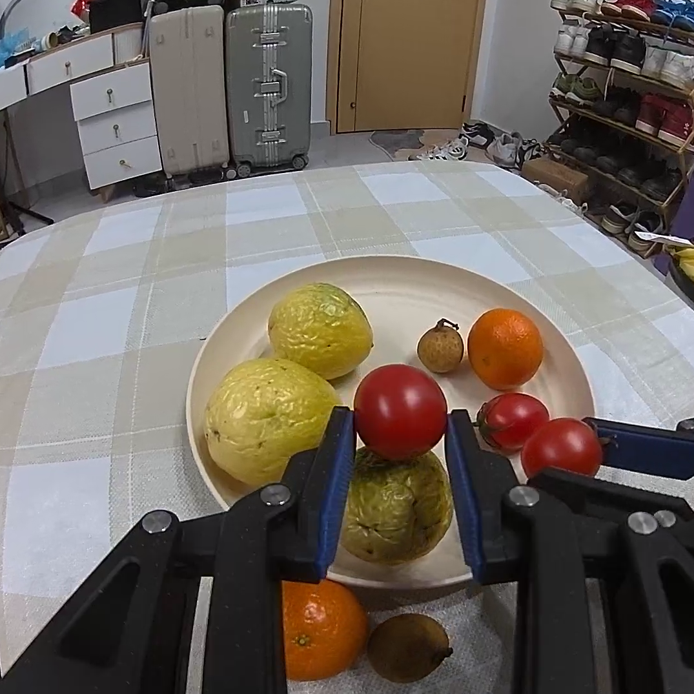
Input: Would a ruler show the orange at <505, 344> as wider than 2.8 centimetres?
Output: yes
Input: What's the 3D distance the plate at <404, 294> to the beige-and-white checked cloth at <74, 341>?
Output: 27.8 centimetres
